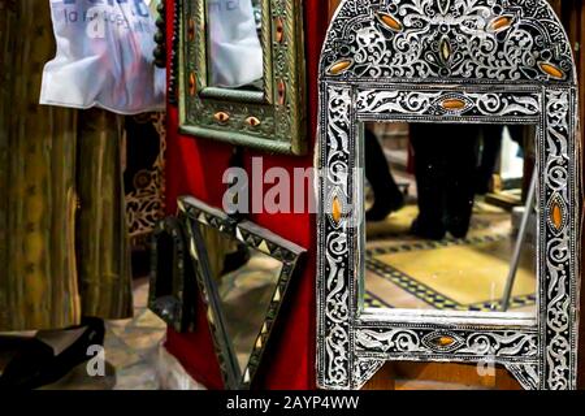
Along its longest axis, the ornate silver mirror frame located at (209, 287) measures 0.30 m.
